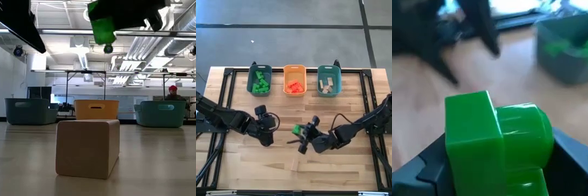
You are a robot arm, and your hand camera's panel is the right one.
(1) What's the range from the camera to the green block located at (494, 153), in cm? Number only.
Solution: 7.7
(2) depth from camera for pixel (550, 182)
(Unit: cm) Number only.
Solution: 8.8
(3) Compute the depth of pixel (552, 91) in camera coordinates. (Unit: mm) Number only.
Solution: 439
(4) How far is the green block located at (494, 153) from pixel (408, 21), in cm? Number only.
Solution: 11.8
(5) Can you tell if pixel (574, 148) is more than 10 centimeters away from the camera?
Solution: no
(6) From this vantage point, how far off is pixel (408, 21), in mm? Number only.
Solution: 152
